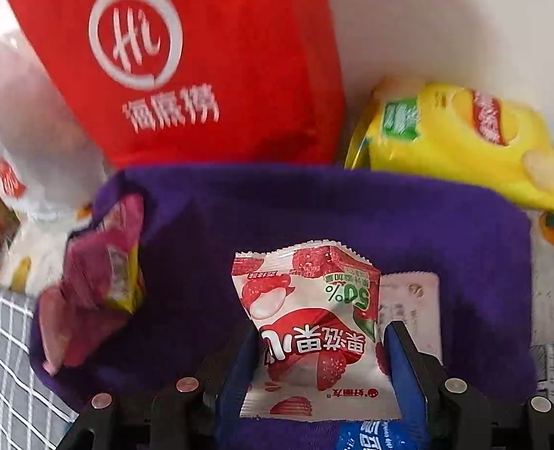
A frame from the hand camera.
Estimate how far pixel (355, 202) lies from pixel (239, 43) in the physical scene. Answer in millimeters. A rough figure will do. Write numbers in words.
One hundred twenty-three millimetres
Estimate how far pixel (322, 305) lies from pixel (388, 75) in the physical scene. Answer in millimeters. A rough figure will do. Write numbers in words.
Two hundred thirty-one millimetres
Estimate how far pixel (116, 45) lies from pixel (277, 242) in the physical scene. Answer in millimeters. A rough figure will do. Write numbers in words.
One hundred eighty-four millimetres
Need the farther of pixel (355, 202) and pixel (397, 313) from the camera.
Pixel (355, 202)
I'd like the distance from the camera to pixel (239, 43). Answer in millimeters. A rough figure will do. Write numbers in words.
One hundred forty-five millimetres
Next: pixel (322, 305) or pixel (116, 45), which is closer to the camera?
Pixel (322, 305)
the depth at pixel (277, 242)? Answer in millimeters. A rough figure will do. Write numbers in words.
Two hundred eight millimetres
